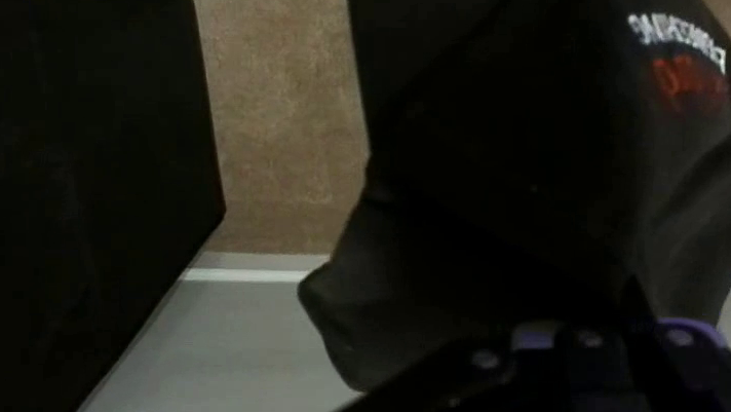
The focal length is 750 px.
From the viewpoint of this photo, the spot at pixel (279, 229) is 1.55 m away.
Between the held cap at (537, 138) and the spot at pixel (55, 53), the nearer to the camera turns out to be the held cap at (537, 138).
In this image, the depth of the spot at pixel (183, 121) is roughly 1.34 m.
The camera is separated from the spot at pixel (272, 316) by 1.40 m.
The spot at pixel (204, 30) lies at roughly 1.40 m from the camera.
